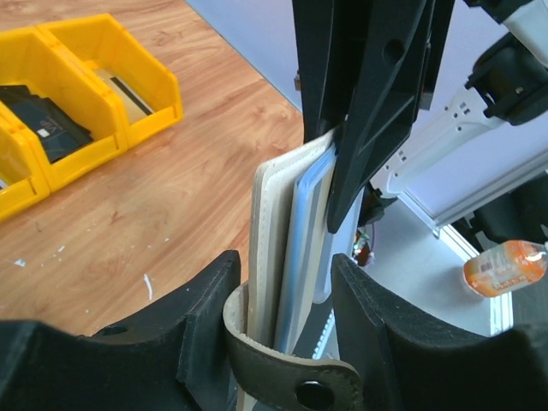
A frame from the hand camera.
Q: For this image, determine the depth of pixel [98, 51]. Use a full sentence.
A: Seen from the camera, pixel [98, 51] lies at a depth of 582 mm.
Q: Can you tell if pixel [417, 169] is closer to the camera than pixel [305, 56]?
A: nope
Q: please estimate depth for pixel [182, 300]
Use a full sentence.
A: The distance from the camera to pixel [182, 300] comes out to 91 mm.
Q: Give me the direct distance from pixel [98, 51] to pixel [2, 98]. Use a full sentence.
A: Pixel [98, 51] and pixel [2, 98] sit about 171 mm from each other.
Q: Pixel [160, 50] — depth? Use a full sentence.
A: Pixel [160, 50] has a depth from the camera of 700 mm.
